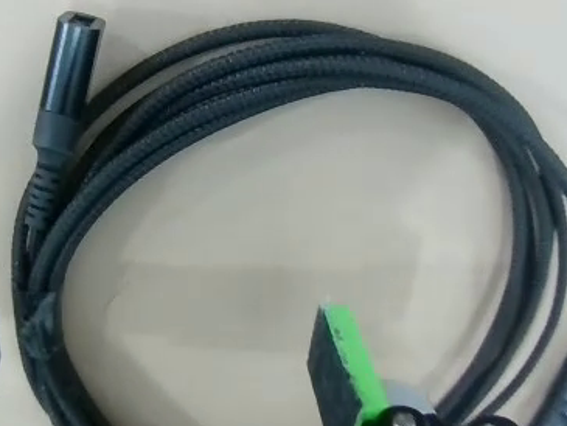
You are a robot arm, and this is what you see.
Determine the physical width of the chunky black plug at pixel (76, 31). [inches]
0.4 in
